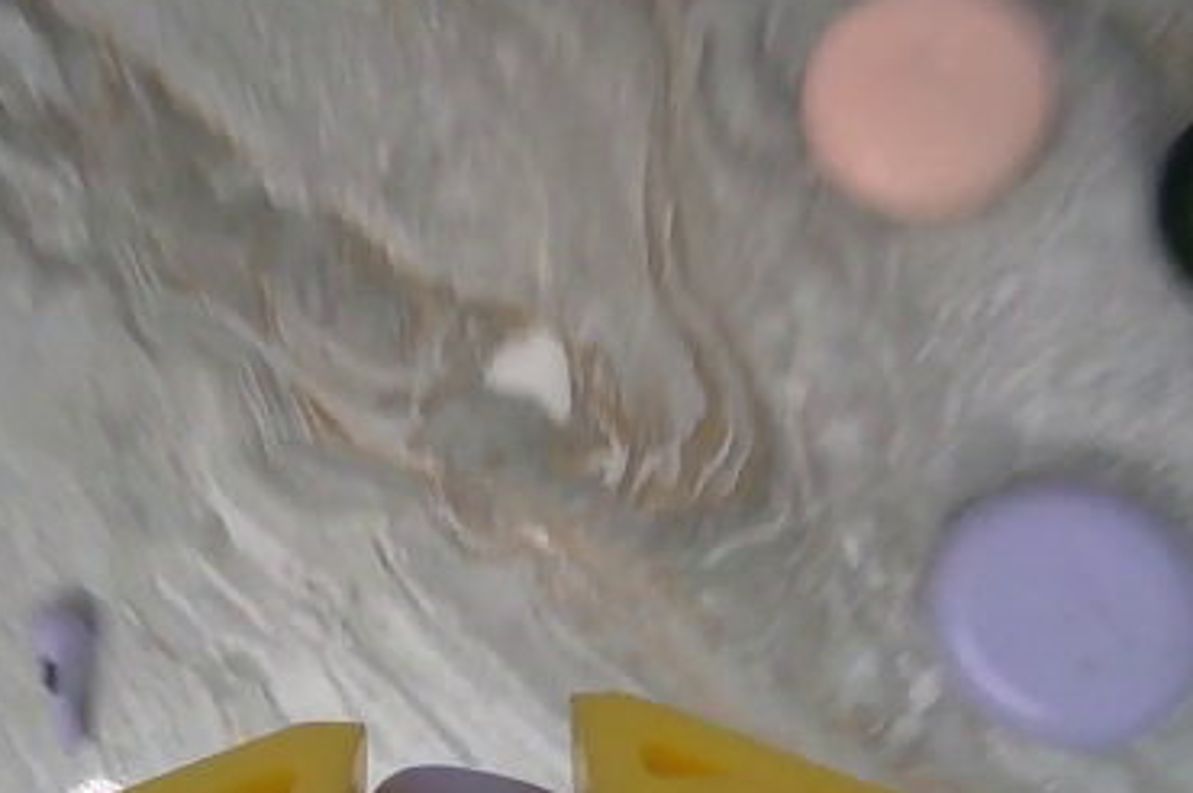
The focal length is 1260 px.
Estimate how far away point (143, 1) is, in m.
0.333
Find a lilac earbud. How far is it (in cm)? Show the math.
Pixel: (69, 620)
Edges: (66, 594), (66, 746)
Apparent size = 746 − 594 = 152 px
Real size ≈ 3.6 cm
Distance from the camera = focal length × real size ÷ apparent size = 1260 × 3.6 ÷ 152 = 29.8 cm
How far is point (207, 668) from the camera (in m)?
0.298
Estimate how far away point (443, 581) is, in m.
0.286
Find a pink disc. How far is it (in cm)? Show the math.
Pixel: (930, 82)
Edges: (804, 98), (1052, 98)
Apparent size = 1052 − 804 = 248 px
Real size ≈ 4.8 cm
Distance from the camera = focal length × real size ÷ apparent size = 1260 × 4.8 ÷ 248 = 24.4 cm
